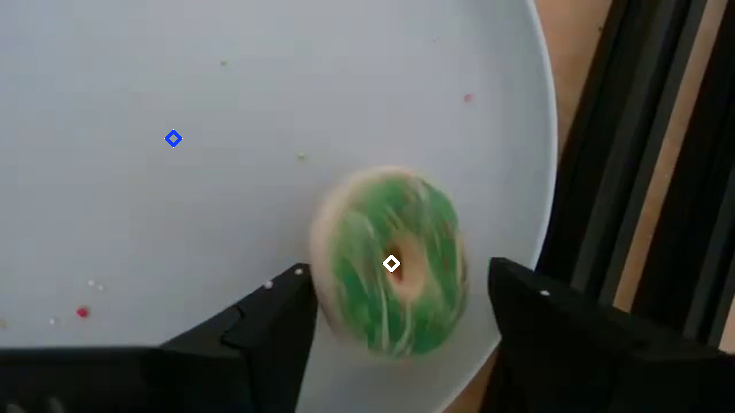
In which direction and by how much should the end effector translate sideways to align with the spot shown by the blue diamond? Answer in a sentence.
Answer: Measured sideways from the fingers, the position of the spot shown by the blue diamond is 5.8 cm to the left.
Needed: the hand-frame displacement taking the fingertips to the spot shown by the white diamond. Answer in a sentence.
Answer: To land the fingertips on the spot shown by the white diamond, translate the gripper 0.5 cm to the left, 1.1 cm up and 1.5 cm back.
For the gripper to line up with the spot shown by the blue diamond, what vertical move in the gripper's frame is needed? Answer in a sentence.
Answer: Aligning the fingers with the spot shown by the blue diamond, as seen in the wrist camera, takes a vertical move of 4.1 cm up.
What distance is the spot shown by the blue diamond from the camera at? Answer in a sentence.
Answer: Relative to the camera, the spot shown by the blue diamond sits at a depth of 8.9 cm.
